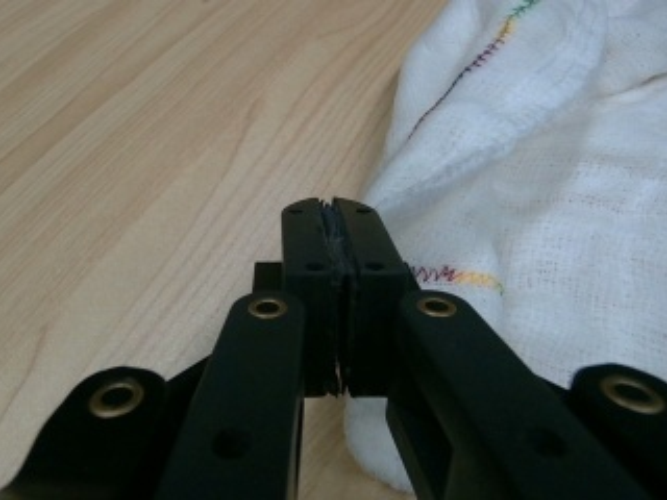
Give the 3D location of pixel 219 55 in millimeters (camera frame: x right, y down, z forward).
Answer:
(-50, -86, 195)

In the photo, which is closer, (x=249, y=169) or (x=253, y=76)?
(x=249, y=169)

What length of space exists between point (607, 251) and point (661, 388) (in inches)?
3.79

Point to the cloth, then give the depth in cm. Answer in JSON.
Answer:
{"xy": [586, 157], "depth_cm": 16.3}

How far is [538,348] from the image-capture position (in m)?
0.127

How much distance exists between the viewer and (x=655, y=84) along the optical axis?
0.180 metres

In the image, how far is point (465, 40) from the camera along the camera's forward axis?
179mm

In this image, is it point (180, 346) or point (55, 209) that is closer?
point (180, 346)

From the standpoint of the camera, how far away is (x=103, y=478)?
0.048 m

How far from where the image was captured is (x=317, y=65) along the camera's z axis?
0.191 m

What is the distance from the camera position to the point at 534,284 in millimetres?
139

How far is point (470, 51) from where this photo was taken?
0.571 ft

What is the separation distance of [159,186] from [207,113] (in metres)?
0.038

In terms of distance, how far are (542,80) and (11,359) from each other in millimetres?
205

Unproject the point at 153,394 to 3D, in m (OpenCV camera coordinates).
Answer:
(-0.025, 0.020, 0.060)

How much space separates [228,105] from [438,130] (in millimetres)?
84

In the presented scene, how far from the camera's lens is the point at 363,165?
6.55 inches

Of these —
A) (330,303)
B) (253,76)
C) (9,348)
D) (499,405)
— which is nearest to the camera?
(499,405)
